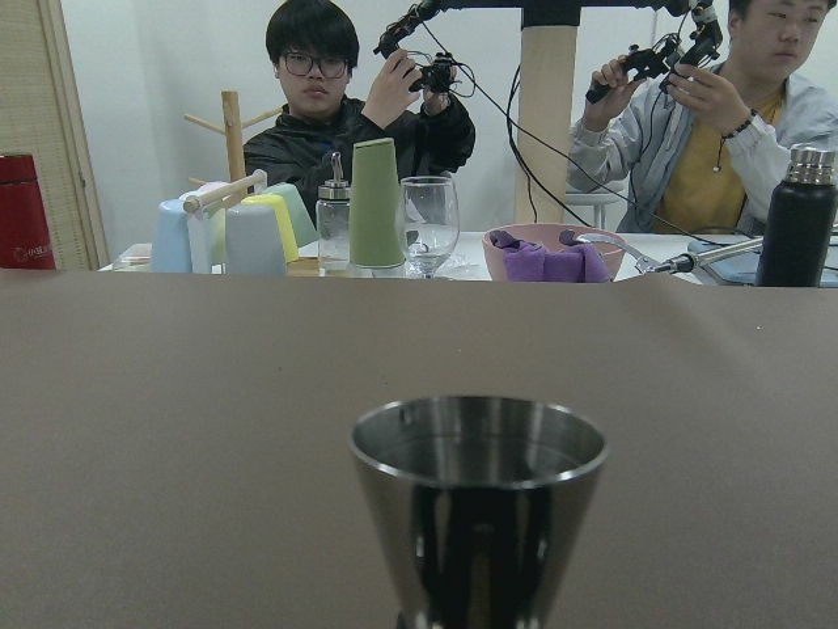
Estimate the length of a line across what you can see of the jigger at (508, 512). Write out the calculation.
True size: about 5.5 cm
Endpoints: (372, 512), (584, 512)
Apparent size = 584 - 372 = 212 px
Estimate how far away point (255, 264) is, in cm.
72.0
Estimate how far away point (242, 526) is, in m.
0.287
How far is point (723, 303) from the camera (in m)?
0.568
